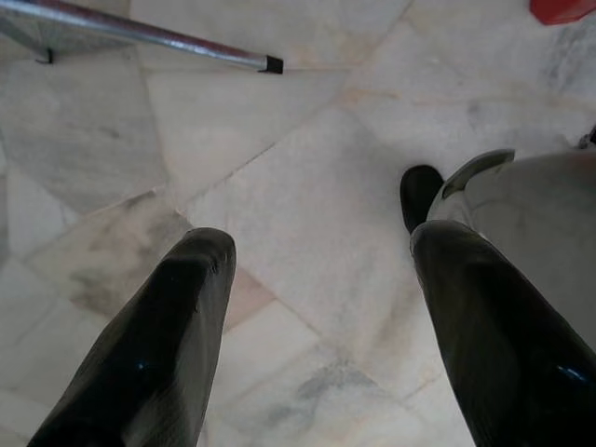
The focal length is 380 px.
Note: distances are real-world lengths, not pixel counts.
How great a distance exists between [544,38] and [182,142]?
571mm

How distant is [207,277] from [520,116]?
62.7cm

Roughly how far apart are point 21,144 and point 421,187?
2.290 ft

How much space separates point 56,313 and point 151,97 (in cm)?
47.9

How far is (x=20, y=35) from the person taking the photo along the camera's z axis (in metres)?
0.536

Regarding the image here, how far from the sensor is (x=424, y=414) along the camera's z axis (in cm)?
68.4

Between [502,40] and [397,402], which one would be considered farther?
[397,402]

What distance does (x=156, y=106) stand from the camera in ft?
2.063

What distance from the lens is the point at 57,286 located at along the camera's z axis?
0.742m

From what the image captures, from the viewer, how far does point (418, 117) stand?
1.921 feet

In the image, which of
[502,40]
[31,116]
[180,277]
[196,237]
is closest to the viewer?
[180,277]

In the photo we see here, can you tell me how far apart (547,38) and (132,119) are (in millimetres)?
649

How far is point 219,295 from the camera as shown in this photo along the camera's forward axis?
3.36 inches

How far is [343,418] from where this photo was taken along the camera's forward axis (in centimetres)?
71.1

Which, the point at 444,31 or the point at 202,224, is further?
the point at 202,224

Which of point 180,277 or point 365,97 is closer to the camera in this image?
point 180,277

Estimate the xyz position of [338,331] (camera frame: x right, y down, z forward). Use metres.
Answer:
(0.063, 0.192, 0.671)

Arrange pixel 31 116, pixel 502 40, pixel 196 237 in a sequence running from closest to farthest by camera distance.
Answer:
pixel 196 237
pixel 502 40
pixel 31 116

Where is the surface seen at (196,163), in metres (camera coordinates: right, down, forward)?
(-0.178, -0.101, 0.642)

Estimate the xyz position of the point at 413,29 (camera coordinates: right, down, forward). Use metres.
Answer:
(0.164, -0.287, 0.560)

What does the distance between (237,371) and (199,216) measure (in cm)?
30.3

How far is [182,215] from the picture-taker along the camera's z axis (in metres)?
0.666

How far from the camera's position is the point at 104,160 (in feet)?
2.174
